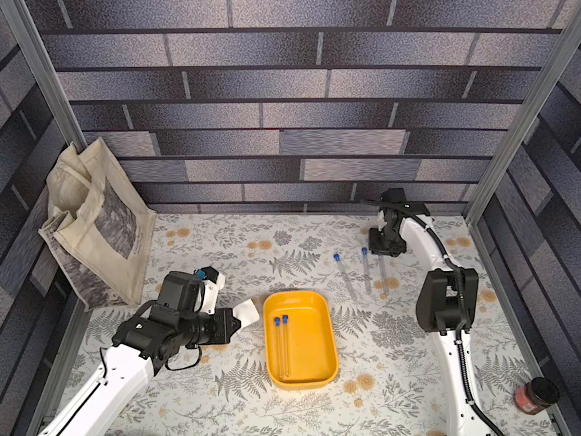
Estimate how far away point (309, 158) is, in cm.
112.1
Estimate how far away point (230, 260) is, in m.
1.123
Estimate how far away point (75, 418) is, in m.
0.449
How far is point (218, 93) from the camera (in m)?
0.964
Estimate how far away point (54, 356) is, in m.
0.978
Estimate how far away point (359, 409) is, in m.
0.853
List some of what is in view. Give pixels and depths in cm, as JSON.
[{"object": "beige canvas tote bag", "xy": [98, 228], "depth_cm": 91.9}]
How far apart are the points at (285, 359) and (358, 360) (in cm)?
17.9
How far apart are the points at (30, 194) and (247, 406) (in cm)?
69.5
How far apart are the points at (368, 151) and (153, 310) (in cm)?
78.9
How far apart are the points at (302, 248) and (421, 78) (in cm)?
54.7
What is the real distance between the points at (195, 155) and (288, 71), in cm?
35.7
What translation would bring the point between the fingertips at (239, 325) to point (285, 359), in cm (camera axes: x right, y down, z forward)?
10.1, 10.6, 12.0
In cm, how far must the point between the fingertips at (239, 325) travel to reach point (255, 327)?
19.0
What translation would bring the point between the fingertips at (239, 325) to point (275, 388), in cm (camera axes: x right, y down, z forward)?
7.7, 16.3, 8.1
